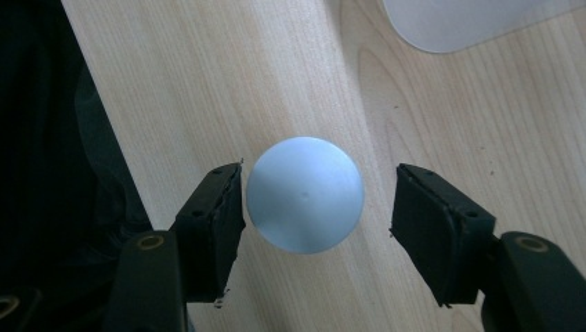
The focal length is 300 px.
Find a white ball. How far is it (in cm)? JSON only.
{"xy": [304, 188], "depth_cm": 10.0}
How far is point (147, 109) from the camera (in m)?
0.152
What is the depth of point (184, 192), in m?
0.155
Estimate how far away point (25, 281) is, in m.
0.237
